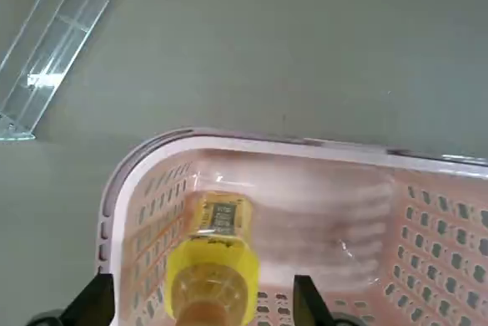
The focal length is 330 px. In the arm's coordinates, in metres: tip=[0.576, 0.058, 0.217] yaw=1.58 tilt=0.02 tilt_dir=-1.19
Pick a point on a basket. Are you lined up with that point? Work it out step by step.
Basket: at (386, 230)
Where the gripper would land: (213, 241)
Offset right in the image ≈ 0.183 m
Offset up in the image ≈ -0.038 m (measured in the arm's xy plane; from this camera angle, the point appears above the landing spot)
Image right, in the arm's axes = (cos(yaw), sin(yaw)) = (cos(1.58), sin(1.58)) = (-0.009, 1.000)
Image up, in the arm's axes = (-sin(yaw), cos(yaw)) = (-1.000, -0.009)
Move = offset right × image right + offset up × image up = 0.183 × (-0.009, 1.000) + (-0.038) × (-1.000, -0.009) = (0.036, 0.183) m
New position = tip + move = (0.576, 0.058) + (0.036, 0.183) = (0.612, 0.241) m
Distance to move = √(0.036² + 0.183²) = 0.187 m
Lined up (within 0.02 m)? 0.187 ≥ 0.02, so no
